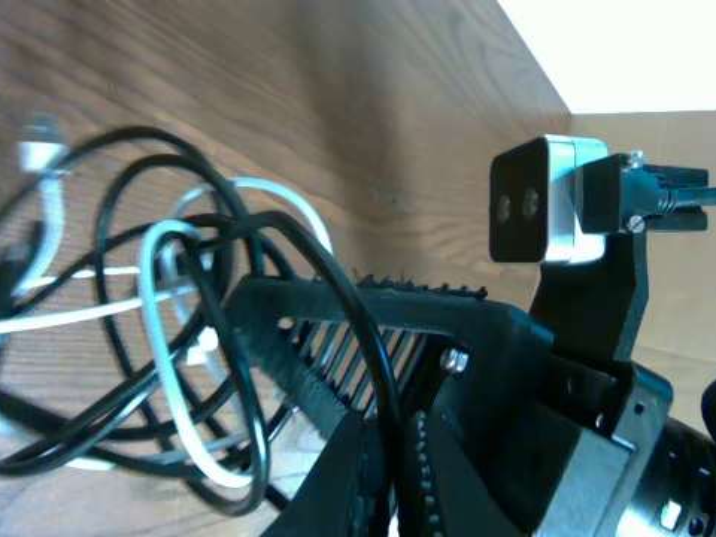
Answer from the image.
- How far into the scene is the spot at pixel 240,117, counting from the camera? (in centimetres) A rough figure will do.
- Roughly 37 cm
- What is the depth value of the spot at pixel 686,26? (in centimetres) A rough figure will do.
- Roughly 59 cm
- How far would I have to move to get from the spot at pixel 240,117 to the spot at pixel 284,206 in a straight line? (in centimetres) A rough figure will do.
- Roughly 8 cm
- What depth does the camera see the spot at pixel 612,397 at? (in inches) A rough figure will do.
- Roughly 4 in
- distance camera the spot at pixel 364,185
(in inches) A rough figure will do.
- Roughly 19 in
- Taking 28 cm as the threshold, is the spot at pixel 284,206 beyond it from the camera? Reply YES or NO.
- YES
